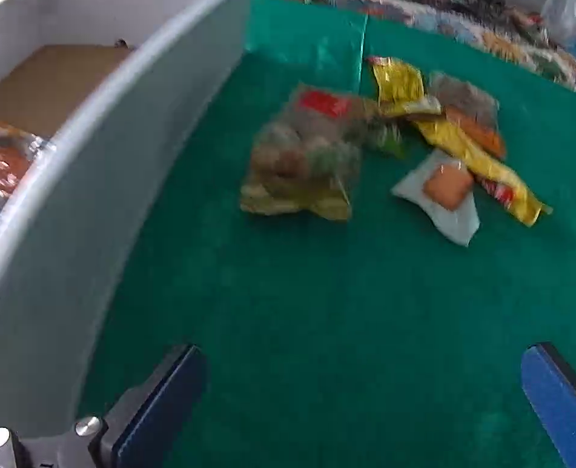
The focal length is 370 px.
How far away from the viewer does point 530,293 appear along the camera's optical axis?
24.3 cm

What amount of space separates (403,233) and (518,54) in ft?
2.648

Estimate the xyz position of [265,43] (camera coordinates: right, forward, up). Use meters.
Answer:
(-0.036, 0.416, 0.231)

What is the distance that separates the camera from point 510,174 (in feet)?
0.913

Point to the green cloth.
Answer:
(357,366)

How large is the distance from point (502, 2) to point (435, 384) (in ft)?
3.934

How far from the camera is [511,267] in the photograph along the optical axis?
257 mm

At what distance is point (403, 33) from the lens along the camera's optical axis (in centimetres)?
49.9

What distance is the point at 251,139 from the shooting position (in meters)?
0.309

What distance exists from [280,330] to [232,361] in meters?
0.034

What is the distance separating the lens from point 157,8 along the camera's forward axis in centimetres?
33.8

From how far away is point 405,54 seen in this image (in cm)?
44.9

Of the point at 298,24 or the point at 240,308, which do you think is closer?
the point at 240,308

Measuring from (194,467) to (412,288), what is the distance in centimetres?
17.8

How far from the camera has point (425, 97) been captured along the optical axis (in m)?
0.337

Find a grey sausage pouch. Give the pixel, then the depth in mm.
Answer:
(441, 190), 273 mm

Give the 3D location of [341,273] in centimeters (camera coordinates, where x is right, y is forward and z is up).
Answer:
(3.5, 24.2, -2.6)

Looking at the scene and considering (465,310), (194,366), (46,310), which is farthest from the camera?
(465,310)

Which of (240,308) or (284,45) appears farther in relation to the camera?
(284,45)

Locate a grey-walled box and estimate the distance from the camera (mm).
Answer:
(114,111), 177 mm
